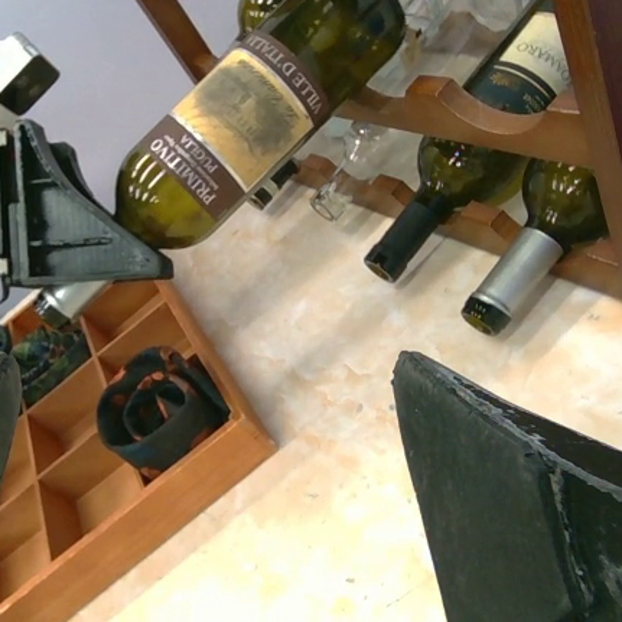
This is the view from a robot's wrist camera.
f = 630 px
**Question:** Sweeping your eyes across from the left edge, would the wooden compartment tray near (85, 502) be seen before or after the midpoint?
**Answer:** before

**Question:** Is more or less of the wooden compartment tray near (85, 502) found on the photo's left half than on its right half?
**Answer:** more

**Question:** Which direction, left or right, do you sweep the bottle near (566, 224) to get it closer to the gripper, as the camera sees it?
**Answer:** left

